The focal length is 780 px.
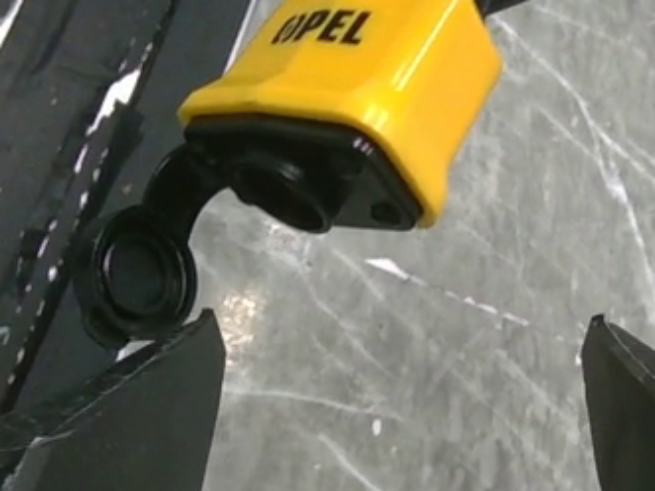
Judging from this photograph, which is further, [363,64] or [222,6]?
[222,6]

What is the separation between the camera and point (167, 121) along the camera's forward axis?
410 millimetres

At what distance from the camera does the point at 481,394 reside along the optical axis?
440 mm

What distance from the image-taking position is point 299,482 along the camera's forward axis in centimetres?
39.4

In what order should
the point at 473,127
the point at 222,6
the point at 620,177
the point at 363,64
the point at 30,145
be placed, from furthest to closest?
the point at 620,177 > the point at 473,127 > the point at 222,6 > the point at 30,145 > the point at 363,64

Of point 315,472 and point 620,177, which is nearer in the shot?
point 315,472

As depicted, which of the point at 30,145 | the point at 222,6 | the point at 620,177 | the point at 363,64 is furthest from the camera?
the point at 620,177

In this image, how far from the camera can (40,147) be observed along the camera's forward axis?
38.0cm

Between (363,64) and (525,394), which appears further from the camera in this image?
(525,394)

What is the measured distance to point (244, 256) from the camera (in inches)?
16.02

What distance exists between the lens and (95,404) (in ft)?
0.345

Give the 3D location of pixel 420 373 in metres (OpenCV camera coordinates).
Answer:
(0.052, 0.071, 0.429)

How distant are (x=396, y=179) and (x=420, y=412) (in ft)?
1.069

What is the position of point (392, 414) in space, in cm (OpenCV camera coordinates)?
(3.6, 9.1, 41.8)

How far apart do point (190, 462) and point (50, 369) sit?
24.9 centimetres

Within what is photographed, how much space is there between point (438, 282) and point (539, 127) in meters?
0.131

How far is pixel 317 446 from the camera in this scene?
0.401 metres

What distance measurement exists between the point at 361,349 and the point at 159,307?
11.56 inches

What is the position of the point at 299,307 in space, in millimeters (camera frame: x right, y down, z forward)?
(-14, 33, 412)

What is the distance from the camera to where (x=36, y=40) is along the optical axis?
387mm

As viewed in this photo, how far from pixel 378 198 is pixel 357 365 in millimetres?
304

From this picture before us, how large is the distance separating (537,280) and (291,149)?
37.5cm

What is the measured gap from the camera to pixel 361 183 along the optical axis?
0.119 meters
